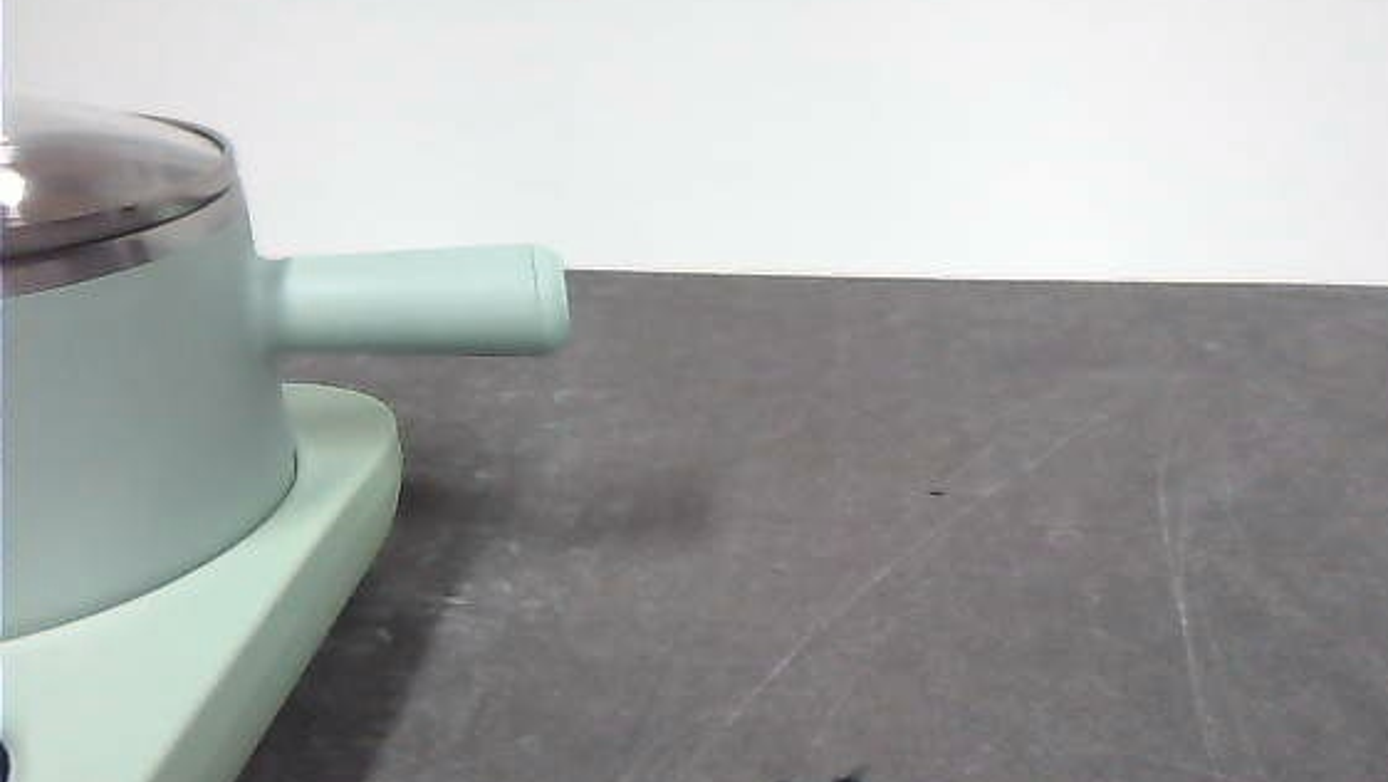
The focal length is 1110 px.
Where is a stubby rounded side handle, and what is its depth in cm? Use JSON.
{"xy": [454, 298], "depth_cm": 31.0}
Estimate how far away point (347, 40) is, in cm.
64.2
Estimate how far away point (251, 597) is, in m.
0.283
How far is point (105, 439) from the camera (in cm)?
26.3
